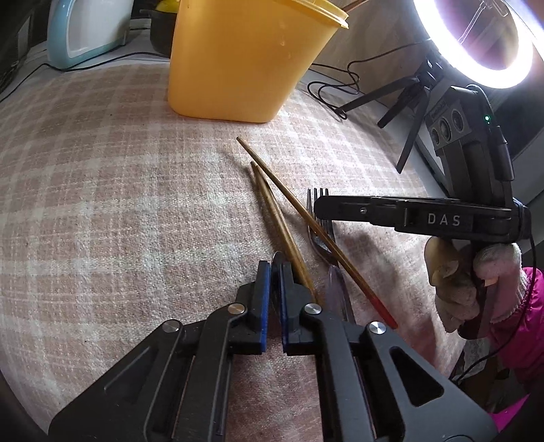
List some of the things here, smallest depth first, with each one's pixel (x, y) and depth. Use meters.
metal fork: [337, 299], 0.142 m
wooden chopstick: [293, 254], 0.142 m
black tripod: [417, 88], 0.236 m

